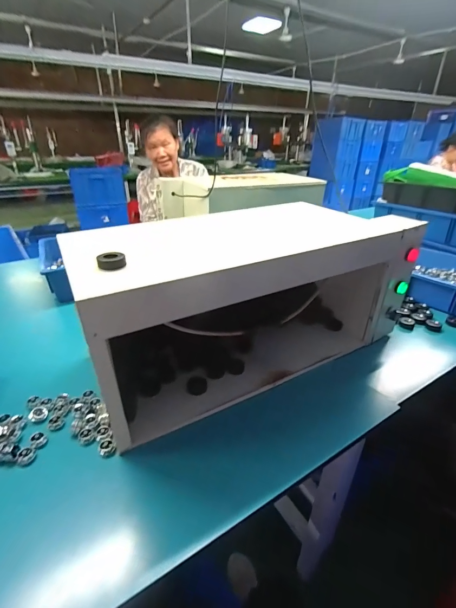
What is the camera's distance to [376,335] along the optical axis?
0.74 m

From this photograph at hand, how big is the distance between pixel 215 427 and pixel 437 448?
0.46 meters

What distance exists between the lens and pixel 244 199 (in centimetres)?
117.6

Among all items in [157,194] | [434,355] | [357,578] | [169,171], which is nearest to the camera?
[357,578]

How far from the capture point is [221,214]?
67.4 cm

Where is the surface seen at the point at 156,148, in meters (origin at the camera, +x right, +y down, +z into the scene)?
(-0.382, -0.829, 1.628)

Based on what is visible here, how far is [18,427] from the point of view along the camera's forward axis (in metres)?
0.52

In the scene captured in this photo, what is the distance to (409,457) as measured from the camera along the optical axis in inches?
25.10

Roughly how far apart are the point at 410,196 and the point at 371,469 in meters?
1.10

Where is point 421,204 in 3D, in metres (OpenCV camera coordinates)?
(0.788, -0.408, 1.247)

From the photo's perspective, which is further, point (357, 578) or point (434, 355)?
point (434, 355)

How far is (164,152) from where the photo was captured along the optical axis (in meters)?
1.63

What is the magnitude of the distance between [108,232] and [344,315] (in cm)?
58.1

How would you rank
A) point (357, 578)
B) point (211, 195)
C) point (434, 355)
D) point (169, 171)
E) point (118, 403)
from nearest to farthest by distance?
point (118, 403) < point (357, 578) < point (434, 355) < point (211, 195) < point (169, 171)

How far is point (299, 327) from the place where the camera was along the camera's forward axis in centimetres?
80.7

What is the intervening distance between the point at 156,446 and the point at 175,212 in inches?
40.94

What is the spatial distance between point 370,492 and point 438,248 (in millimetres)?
961

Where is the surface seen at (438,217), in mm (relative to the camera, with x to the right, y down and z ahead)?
(817, -335, 1186)

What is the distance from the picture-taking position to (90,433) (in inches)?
20.05

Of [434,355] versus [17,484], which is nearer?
[17,484]

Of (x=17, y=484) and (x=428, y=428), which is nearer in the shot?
(x=17, y=484)

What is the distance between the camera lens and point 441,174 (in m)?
1.14

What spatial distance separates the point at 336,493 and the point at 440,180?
114.7 centimetres
